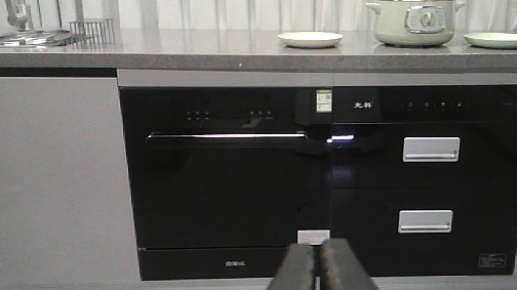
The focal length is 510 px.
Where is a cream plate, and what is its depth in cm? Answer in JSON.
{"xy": [310, 40], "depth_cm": 145.6}
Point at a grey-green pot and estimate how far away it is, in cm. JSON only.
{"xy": [414, 24], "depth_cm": 145.1}
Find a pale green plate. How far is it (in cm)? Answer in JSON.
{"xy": [498, 40], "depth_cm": 145.8}
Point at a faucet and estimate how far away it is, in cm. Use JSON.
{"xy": [16, 19], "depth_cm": 178.9}
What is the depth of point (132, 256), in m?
1.563
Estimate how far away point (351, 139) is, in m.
1.474
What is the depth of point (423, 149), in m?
1.495
